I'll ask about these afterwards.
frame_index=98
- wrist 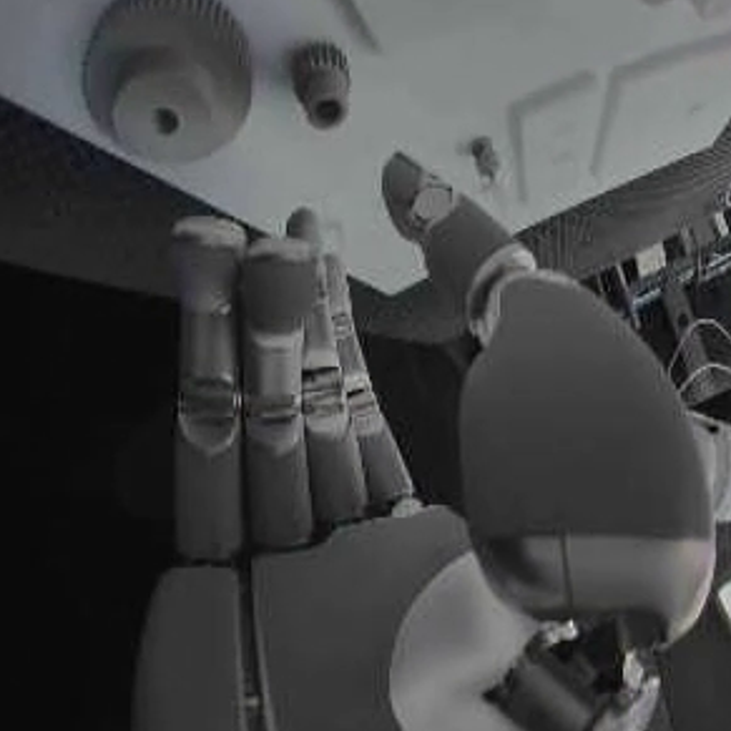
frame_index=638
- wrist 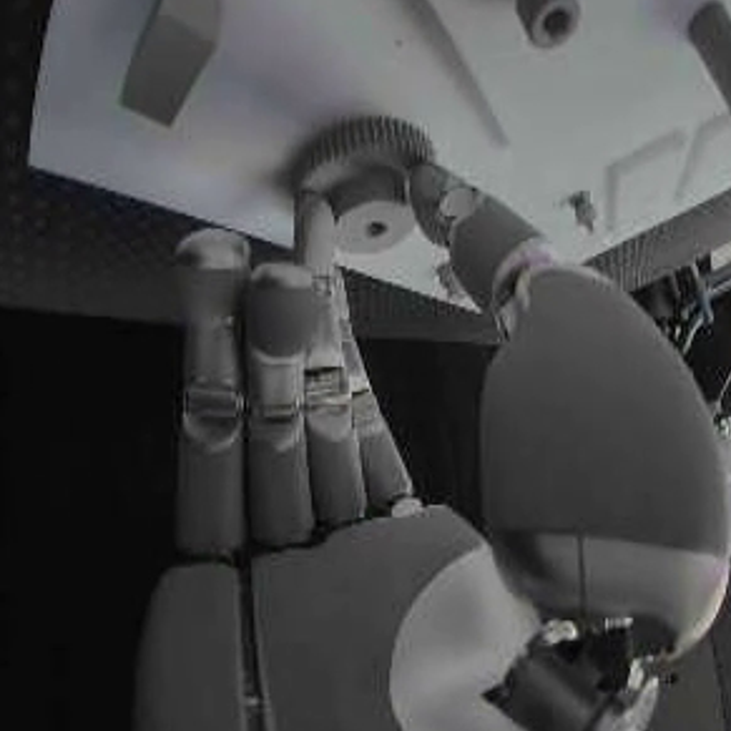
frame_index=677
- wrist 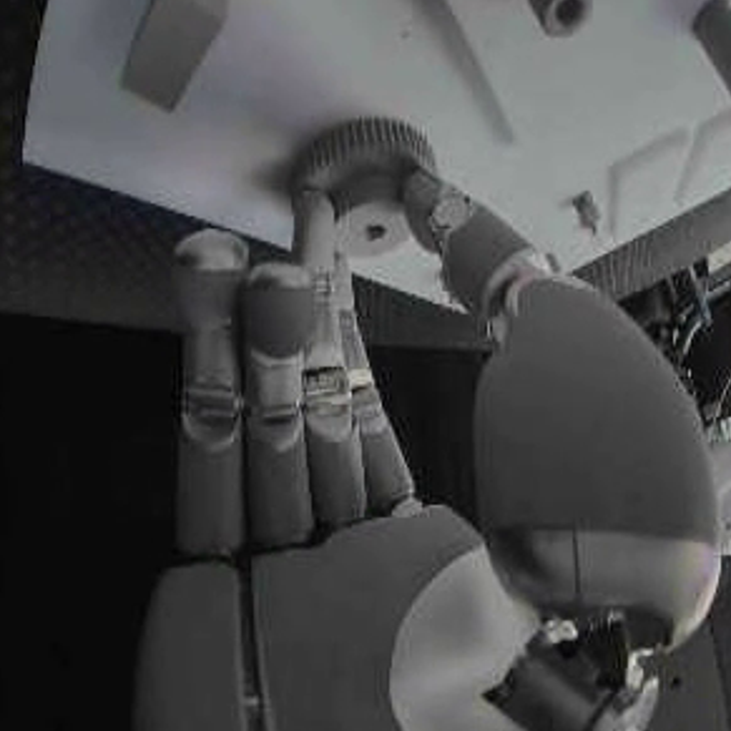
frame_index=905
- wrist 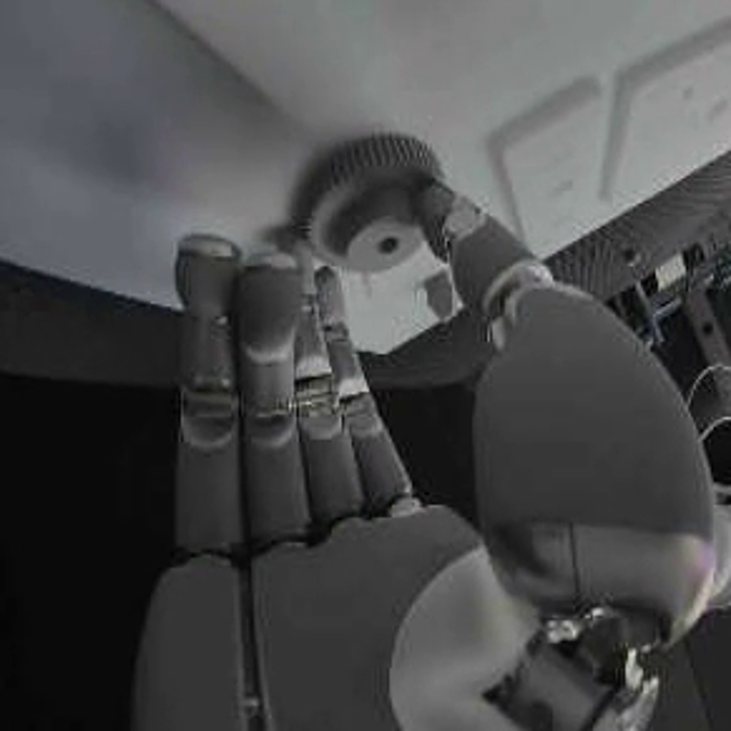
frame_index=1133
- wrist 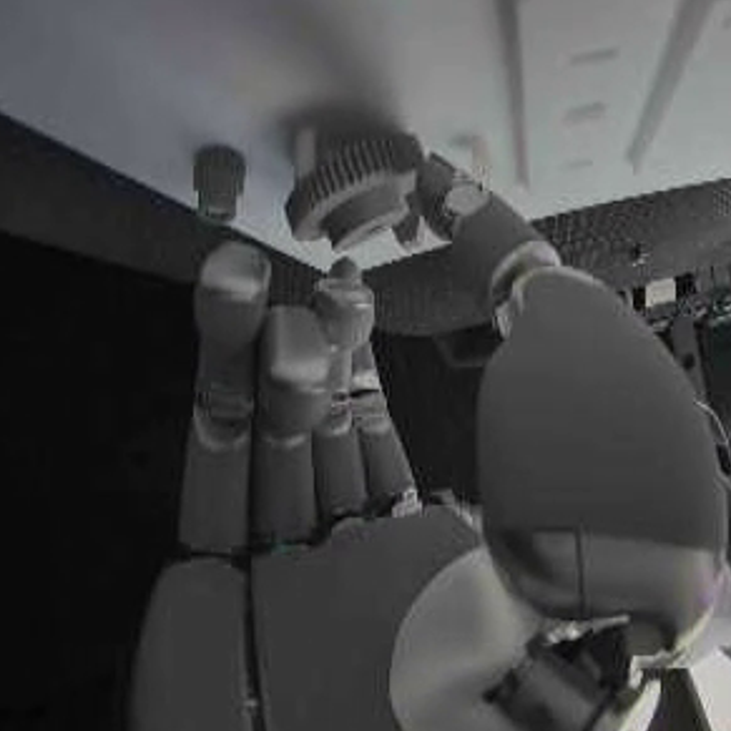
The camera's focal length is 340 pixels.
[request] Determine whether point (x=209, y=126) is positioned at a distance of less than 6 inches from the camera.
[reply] Yes.
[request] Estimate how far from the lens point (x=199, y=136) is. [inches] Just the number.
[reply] 4.5
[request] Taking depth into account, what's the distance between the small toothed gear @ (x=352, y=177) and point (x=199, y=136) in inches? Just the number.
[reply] 2.6
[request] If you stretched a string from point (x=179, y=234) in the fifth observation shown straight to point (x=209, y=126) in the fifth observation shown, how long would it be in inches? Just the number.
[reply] 3.9
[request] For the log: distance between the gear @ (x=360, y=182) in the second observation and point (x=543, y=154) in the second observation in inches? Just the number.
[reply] 3.6
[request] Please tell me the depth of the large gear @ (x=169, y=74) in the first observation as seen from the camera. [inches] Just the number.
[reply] 3.1
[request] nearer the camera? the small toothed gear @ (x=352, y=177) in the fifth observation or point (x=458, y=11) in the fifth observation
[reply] point (x=458, y=11) in the fifth observation
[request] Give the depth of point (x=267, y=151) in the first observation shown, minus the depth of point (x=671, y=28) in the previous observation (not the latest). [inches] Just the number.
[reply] 3.1
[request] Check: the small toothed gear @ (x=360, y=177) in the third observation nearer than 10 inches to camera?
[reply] Yes.
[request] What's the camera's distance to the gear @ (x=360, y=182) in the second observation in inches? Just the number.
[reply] 4.6
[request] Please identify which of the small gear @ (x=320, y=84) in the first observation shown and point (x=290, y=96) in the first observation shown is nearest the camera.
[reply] small gear @ (x=320, y=84) in the first observation shown
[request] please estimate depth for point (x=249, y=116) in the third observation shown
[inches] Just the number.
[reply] 3.6
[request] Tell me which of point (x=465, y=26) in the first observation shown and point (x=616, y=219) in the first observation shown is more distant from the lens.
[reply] point (x=616, y=219) in the first observation shown
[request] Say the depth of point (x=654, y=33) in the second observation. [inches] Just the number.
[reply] 2.3
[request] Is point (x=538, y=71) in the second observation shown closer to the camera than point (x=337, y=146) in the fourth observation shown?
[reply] Yes.
